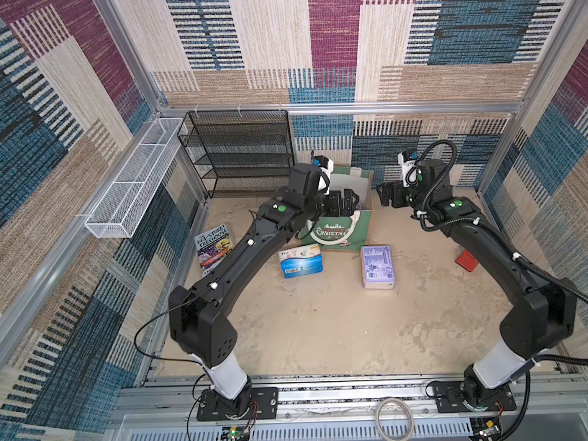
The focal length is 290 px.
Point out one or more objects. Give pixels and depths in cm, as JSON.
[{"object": "blue wave tissue pack", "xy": [303, 260], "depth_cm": 92.2}, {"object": "black wire mesh shelf", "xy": [228, 150], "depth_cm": 111.0}]
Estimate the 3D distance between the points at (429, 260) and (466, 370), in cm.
39.3
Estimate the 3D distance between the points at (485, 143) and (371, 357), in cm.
87.0
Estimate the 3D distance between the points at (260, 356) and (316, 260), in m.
0.319
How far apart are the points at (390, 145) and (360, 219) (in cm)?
39.6
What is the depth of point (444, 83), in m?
0.920
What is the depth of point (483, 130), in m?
1.059
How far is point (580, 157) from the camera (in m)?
0.761
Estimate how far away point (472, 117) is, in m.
1.015
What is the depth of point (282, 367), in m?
0.807
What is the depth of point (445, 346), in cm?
84.1
